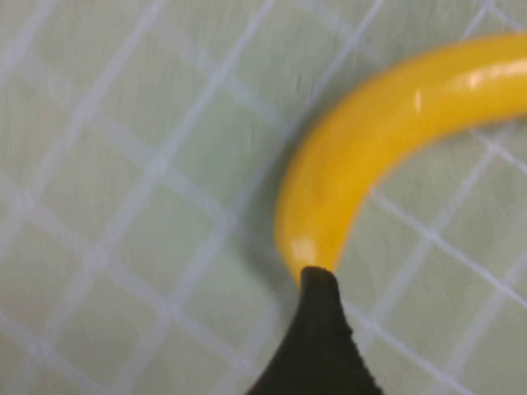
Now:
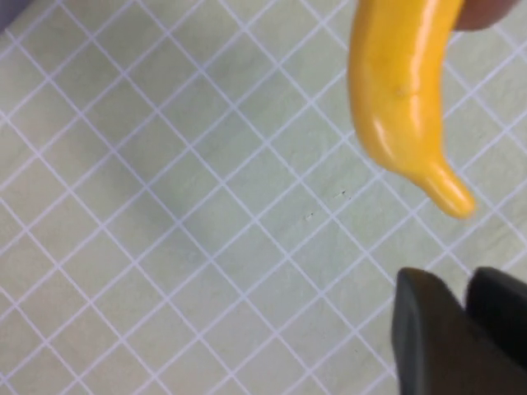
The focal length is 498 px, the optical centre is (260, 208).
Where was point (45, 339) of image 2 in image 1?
out of view
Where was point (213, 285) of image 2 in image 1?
[113, 293]
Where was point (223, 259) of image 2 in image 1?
[121, 245]
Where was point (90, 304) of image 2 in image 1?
out of view
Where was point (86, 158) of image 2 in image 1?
out of view
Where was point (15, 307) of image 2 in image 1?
out of view
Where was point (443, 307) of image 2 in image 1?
on the gripper
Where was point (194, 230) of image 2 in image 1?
[60, 207]
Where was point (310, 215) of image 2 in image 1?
[253, 140]
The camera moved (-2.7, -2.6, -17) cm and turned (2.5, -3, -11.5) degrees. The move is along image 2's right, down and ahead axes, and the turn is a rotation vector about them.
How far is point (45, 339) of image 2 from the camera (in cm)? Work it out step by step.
Match in image 1: out of view, so can't triangulate
Estimated depth ≈ 42.0 cm
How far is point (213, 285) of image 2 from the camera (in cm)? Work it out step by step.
Match in image 1: (113, 293)
Lens distortion: small
Corrected for the turn = (113, 293) rotated by (-2.5, 3, 11.5) degrees = (124, 286)
Shift in x = 124 - 213 = -89 px
Pixels from centre = 124 - 260 = -136 px
Depth = (focal length · move right - pixels from centre · move ahead) / shift = (498 · (-2.7) - (-136) · (-17)) / (-89) = (-1344.6 - 2312) / (-89) = -3656.6 / (-89) = 41.1 cm
